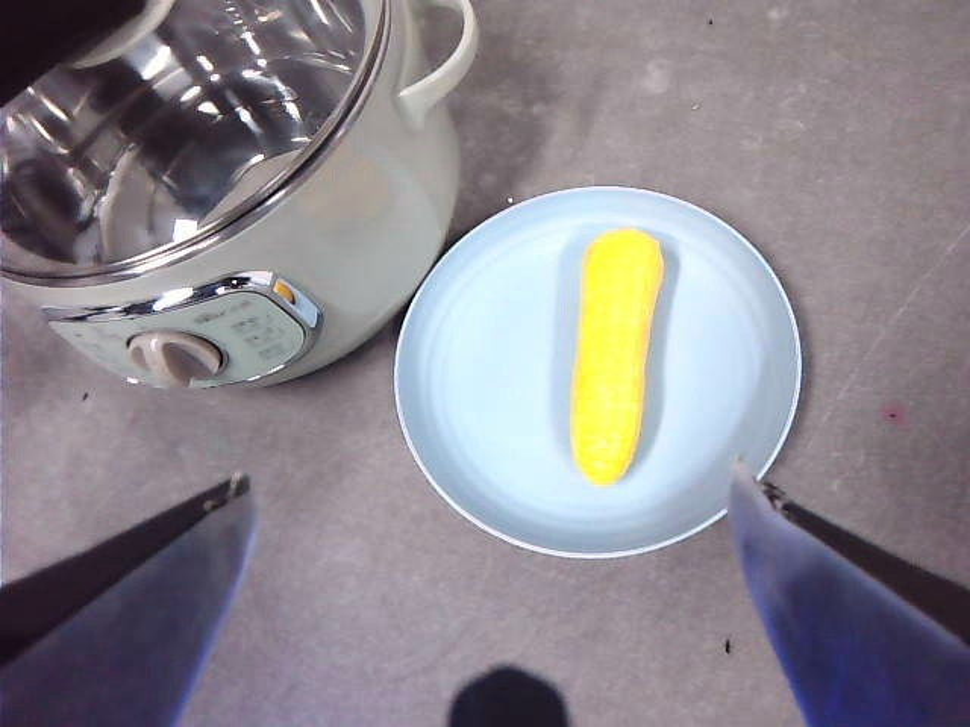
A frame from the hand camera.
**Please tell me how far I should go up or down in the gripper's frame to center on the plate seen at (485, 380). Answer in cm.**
down by 7.1 cm

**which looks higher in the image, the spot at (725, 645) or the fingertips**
the fingertips

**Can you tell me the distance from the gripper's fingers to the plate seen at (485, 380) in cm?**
23.6 cm

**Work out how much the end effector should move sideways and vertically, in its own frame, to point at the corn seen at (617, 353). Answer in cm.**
right by 5.8 cm; down by 4.1 cm

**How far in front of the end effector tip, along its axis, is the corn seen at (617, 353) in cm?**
18.7 cm

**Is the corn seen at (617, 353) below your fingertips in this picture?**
no

